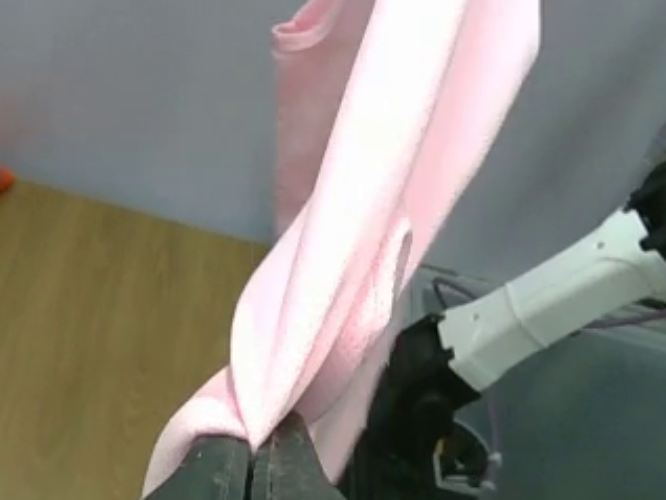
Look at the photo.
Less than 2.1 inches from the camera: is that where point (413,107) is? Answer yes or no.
No.

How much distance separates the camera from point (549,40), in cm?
Roughly 86.1 centimetres from the viewpoint.

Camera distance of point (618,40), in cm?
Its depth is about 86.0 centimetres.

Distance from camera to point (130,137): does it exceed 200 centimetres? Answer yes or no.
No.

